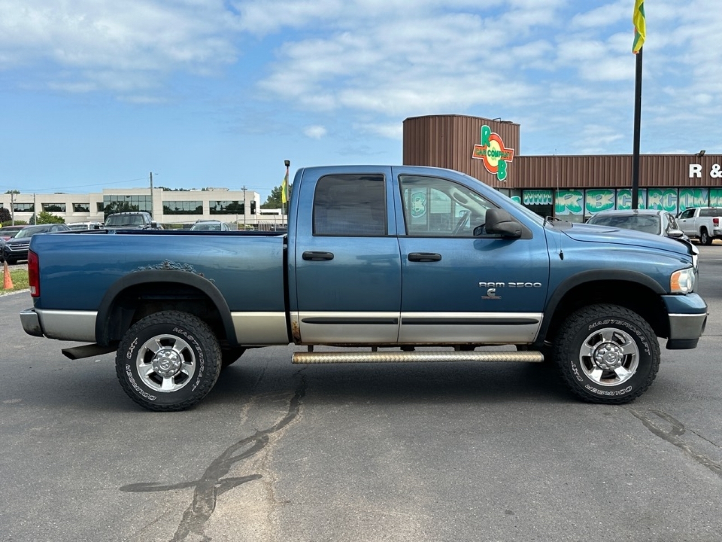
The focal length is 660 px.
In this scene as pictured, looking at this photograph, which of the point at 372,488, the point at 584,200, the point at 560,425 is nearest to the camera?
the point at 372,488

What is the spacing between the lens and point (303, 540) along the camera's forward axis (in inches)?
127

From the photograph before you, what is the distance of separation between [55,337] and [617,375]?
15.3 ft

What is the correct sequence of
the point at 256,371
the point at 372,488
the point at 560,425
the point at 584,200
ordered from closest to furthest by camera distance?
the point at 372,488
the point at 560,425
the point at 256,371
the point at 584,200

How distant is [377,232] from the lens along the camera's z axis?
5.40 metres

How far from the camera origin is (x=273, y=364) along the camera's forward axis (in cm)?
723

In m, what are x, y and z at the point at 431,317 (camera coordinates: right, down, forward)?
(0.57, 0.37, 5.33)

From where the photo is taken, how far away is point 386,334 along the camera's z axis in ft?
17.7

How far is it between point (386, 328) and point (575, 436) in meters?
1.64

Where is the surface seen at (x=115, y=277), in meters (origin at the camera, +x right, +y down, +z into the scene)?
(-1.97, 0.05, 5.29)

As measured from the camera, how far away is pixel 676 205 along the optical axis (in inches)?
1432

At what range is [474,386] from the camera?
6.20 m

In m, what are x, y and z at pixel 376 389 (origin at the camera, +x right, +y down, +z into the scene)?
(0.15, 1.10, 6.15)

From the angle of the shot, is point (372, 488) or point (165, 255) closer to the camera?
point (372, 488)

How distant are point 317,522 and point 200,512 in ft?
2.13

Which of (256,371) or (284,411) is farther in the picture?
(256,371)

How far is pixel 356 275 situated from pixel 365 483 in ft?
6.04

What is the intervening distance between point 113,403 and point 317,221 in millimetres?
2407

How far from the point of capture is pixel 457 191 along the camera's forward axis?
5.52 meters

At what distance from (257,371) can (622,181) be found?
32.8 meters

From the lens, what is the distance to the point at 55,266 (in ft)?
17.5

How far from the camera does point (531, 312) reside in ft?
17.6

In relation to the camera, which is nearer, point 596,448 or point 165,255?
point 596,448
